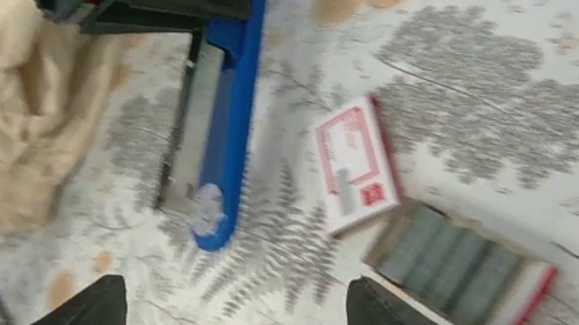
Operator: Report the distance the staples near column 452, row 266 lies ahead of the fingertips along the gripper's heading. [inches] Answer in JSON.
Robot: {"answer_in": 2.4}
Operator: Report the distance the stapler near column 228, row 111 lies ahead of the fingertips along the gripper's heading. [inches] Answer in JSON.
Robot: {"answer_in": 6.2}
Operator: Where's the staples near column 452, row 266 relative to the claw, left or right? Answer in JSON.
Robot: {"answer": "right"}
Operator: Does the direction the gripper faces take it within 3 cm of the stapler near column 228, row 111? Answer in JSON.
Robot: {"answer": false}
